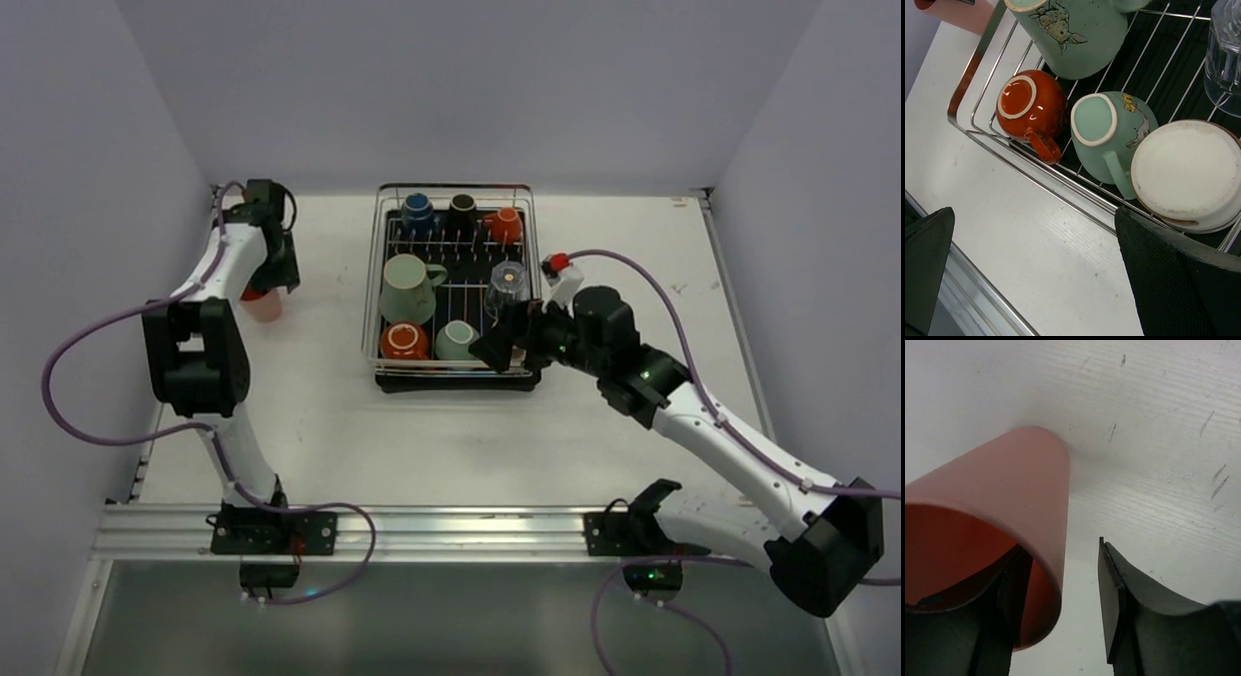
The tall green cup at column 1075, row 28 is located 192 mm from the end effector's fingertips.
